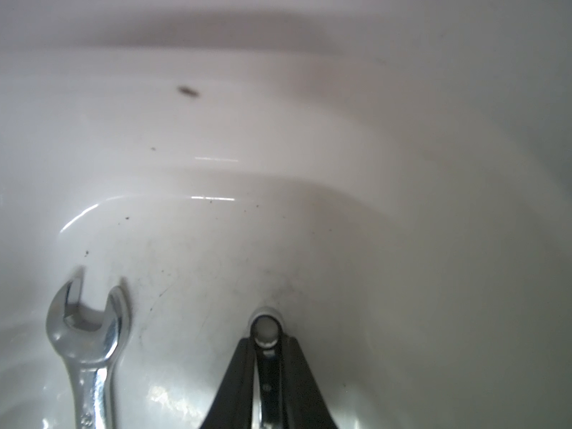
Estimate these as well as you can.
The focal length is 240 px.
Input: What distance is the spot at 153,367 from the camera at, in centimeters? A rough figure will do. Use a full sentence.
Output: The estimated depth of the spot at 153,367 from the camera is 9 cm.
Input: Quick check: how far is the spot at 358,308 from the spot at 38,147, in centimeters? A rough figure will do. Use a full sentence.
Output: Taking depth into account, the spot at 358,308 and the spot at 38,147 are 14 cm apart.
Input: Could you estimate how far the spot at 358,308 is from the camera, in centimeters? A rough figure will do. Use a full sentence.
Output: The camera is separated from the spot at 358,308 by 10 cm.
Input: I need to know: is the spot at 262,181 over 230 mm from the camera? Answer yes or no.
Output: no
